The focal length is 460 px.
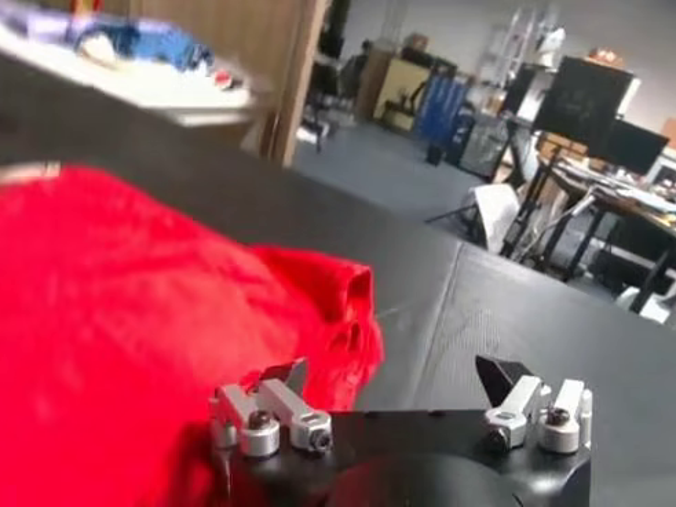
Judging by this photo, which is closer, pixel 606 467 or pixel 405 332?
pixel 606 467

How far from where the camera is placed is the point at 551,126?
1972 millimetres

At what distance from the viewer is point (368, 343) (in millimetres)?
241

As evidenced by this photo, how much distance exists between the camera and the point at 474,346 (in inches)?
13.23

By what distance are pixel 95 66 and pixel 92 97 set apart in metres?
0.231

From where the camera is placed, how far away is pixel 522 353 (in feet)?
1.142

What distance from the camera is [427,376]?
28.6 cm

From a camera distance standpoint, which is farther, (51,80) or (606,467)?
(51,80)

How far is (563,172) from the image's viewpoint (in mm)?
2231

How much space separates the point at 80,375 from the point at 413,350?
19.9 centimetres

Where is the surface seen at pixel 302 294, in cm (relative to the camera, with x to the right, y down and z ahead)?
(-1.9, 2.2, 25.0)

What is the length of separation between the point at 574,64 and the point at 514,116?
2.780 feet

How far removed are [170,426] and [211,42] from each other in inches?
56.94

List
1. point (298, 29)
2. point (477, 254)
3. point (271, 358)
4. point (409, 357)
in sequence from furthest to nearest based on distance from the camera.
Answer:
1. point (298, 29)
2. point (477, 254)
3. point (409, 357)
4. point (271, 358)

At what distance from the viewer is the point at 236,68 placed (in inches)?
44.07

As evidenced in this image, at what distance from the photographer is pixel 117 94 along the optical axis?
0.718m

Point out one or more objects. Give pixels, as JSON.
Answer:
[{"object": "T-shirt", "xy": [66, 317]}]

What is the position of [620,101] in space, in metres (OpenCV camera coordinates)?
(1.153, -0.621, 1.765)
